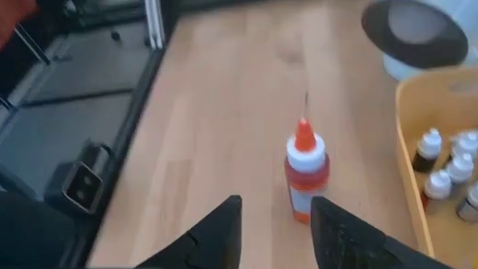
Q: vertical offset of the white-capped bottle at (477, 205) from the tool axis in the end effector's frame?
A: down by 5.2cm
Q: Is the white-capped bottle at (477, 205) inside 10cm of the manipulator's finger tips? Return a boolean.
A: false
